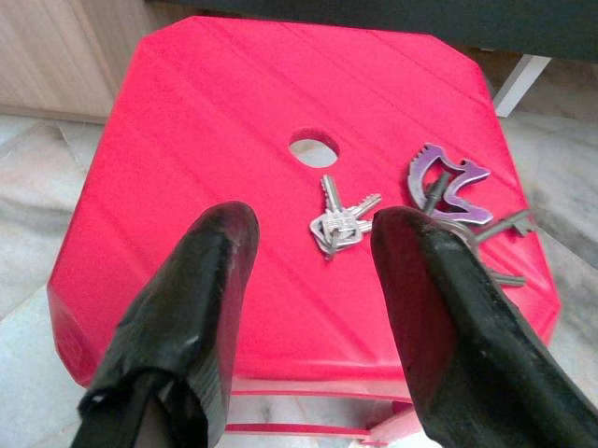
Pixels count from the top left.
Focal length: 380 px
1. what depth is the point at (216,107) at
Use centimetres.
25.0 cm
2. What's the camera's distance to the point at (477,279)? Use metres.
0.062 m
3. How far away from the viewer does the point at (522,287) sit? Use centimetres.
19.5 cm
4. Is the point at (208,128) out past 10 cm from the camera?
yes
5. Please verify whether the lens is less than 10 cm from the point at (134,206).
no
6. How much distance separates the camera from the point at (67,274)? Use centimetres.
18.7 cm
